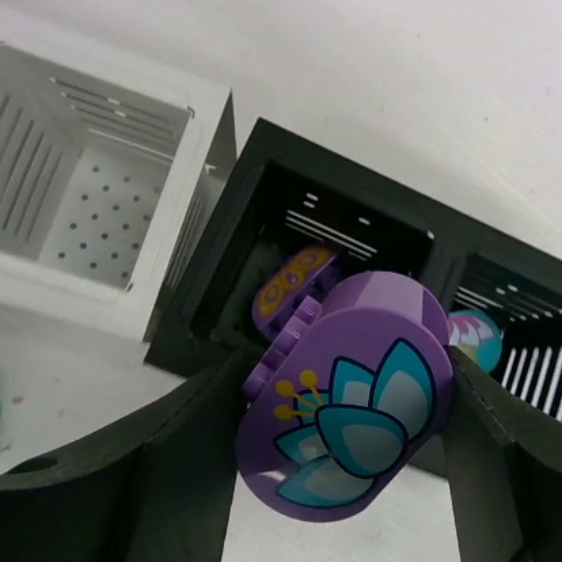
In the real world, the longest dimension of the purple lego seen at (x=349, y=390) is about 6.8 centimeters.
To fit around the purple lego seen at (x=349, y=390), the fingers should spread 4.3 centimeters.
